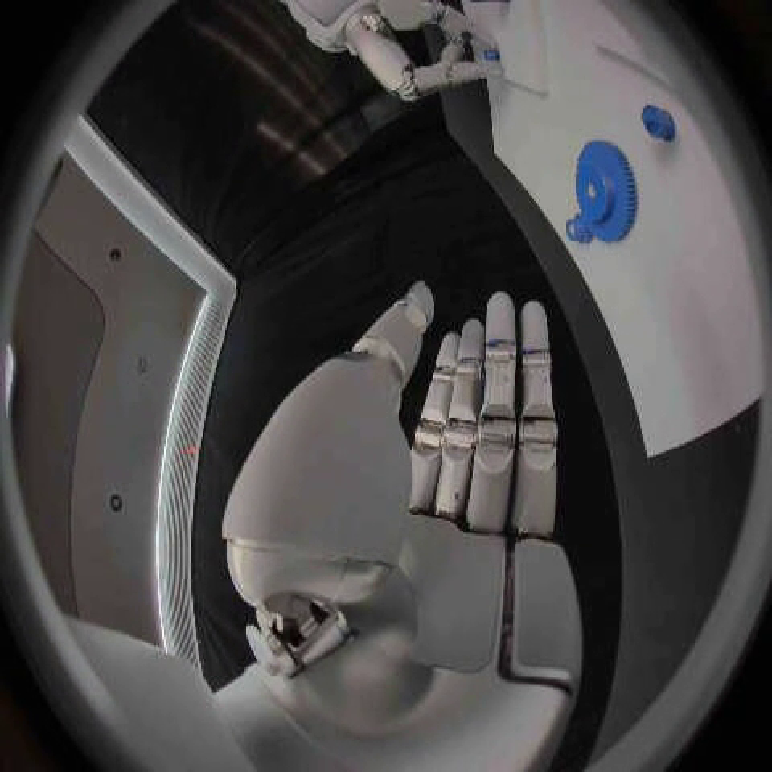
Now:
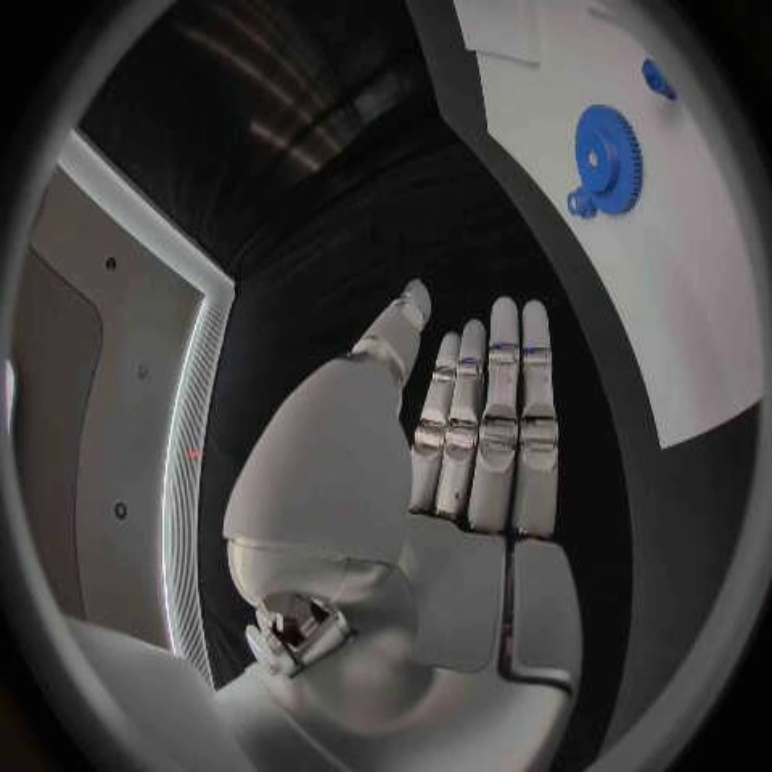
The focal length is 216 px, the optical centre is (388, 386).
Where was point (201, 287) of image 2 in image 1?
[204, 284]
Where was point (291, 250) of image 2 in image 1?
[295, 252]
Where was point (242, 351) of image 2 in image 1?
[242, 350]
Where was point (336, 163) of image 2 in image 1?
[342, 169]
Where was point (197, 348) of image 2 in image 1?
[197, 345]
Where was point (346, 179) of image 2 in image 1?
[351, 185]
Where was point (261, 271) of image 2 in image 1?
[263, 271]
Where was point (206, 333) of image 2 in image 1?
[207, 331]
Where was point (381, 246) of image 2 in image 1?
[384, 254]
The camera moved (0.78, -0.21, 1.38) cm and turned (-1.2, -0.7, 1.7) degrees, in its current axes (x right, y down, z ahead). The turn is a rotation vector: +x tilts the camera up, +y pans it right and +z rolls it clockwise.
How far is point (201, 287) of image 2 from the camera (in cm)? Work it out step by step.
In image 1: (204, 284)
Lens distortion: too large to triangulate
Depth: about 128.3 cm
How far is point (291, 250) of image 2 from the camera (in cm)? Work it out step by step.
In image 1: (295, 252)
Lens distortion: too large to triangulate
Depth: about 119.0 cm
